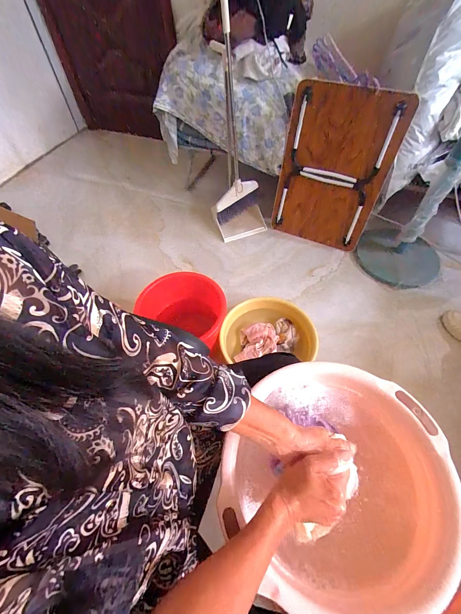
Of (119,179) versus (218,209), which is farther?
(119,179)

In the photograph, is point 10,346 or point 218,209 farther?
point 218,209

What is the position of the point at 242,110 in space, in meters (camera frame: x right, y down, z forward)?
(0.052, -0.871, 1.212)

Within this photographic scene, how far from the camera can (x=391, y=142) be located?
1.156 metres

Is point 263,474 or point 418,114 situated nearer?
point 263,474

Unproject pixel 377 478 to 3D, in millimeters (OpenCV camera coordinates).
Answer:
(265, 308, 492)

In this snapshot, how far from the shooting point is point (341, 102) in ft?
3.815

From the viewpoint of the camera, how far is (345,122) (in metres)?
1.209

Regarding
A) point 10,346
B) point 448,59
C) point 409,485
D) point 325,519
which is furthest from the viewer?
point 448,59

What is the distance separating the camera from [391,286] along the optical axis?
1.349 meters

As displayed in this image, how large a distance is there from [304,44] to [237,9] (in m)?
0.532

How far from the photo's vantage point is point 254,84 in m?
1.157

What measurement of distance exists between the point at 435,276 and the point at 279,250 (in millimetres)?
772

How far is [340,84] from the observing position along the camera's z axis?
3.651 ft

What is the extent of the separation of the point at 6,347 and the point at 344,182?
145.0 cm

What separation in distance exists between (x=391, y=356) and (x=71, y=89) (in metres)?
2.377

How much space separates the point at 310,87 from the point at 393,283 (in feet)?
3.125

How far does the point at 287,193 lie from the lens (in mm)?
1427

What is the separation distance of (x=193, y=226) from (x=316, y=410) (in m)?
1.258

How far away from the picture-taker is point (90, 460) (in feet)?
0.733

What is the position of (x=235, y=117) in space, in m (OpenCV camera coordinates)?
(0.021, -0.861, 1.245)

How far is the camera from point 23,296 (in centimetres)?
19.8

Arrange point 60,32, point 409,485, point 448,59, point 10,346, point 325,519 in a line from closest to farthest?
point 10,346
point 325,519
point 409,485
point 448,59
point 60,32
